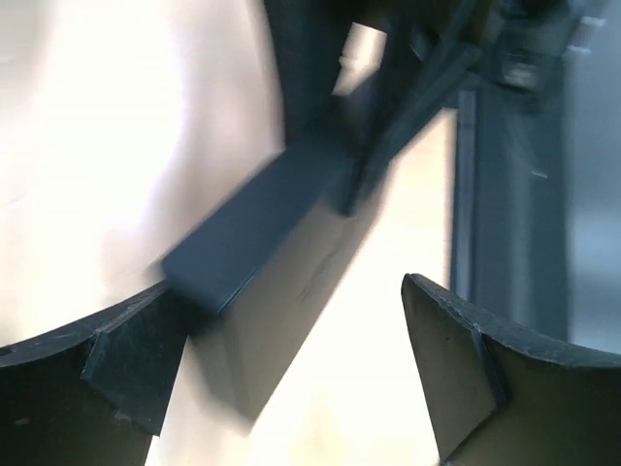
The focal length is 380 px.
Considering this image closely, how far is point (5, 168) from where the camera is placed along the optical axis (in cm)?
22.1

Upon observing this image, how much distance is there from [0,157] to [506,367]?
275 millimetres

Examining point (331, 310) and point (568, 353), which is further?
point (331, 310)

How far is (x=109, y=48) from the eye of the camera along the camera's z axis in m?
0.25

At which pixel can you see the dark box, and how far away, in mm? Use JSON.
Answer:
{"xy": [257, 244], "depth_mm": 120}

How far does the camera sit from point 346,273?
0.29 meters

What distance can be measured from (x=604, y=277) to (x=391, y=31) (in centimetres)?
42.3

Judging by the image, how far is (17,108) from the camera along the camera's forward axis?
0.23 m

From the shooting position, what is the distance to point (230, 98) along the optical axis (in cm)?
27.3

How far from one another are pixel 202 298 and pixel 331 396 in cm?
20.6

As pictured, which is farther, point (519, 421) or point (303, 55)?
point (303, 55)

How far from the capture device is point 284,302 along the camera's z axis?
15.6 cm

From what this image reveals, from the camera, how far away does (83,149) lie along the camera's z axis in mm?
236

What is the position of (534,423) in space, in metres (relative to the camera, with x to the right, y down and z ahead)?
(0.038, 0.032, 0.064)

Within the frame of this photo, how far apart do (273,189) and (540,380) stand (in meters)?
0.10

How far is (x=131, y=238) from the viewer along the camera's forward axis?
0.794 feet

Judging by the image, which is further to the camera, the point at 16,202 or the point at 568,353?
the point at 16,202

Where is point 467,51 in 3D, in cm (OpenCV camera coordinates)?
(5.5, -6.7, 13.6)
